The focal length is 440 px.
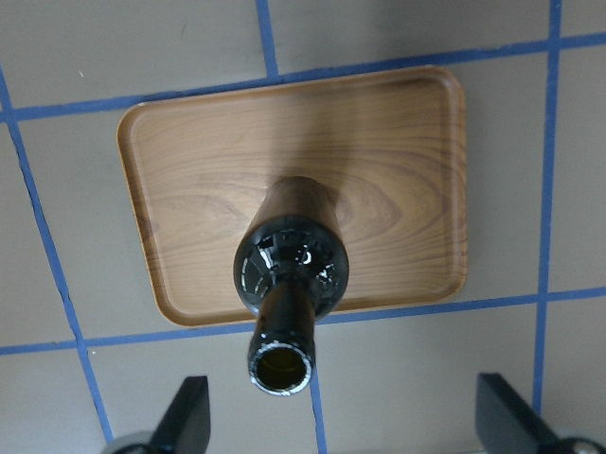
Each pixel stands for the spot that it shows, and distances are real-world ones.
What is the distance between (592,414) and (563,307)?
0.477ft

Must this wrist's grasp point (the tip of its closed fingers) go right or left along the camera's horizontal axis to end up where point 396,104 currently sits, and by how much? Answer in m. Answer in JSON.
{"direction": "right", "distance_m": 0.067}

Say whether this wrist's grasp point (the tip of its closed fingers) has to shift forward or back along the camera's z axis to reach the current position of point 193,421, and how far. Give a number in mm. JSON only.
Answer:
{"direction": "back", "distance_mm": 32}

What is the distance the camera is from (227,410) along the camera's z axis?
49.4cm

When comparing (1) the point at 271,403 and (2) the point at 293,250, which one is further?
(1) the point at 271,403

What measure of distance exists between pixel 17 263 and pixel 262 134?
0.931 feet

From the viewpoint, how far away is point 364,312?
0.454 meters

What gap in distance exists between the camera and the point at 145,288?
448 mm

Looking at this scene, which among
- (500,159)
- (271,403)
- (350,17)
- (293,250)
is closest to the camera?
(293,250)

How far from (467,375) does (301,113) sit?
32.9 cm

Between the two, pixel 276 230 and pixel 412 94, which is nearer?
pixel 276 230

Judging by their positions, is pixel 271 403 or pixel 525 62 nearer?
pixel 525 62

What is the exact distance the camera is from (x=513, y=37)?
37.3cm

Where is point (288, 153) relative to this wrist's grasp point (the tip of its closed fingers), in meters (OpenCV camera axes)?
(-0.029, -0.126, 0.244)

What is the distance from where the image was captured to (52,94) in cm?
39.2

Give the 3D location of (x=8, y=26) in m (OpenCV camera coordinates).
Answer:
(-0.259, -0.173, 0.375)

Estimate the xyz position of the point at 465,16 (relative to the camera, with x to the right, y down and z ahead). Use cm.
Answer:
(13.3, -17.7, 36.9)

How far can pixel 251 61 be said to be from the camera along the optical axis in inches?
15.04

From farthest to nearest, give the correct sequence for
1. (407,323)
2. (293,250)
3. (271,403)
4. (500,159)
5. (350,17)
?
(271,403), (407,323), (500,159), (350,17), (293,250)

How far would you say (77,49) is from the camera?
0.381 meters

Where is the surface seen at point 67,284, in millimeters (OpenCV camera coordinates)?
(-245, 60, 448)

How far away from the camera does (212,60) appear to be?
0.382 m

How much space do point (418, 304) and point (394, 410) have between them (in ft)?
0.457

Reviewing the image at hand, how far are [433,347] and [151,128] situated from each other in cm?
35.8

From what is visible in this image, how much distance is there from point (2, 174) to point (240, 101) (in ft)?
0.787

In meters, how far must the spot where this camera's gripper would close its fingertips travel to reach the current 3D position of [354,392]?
0.350

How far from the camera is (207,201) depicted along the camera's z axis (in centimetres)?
41.9
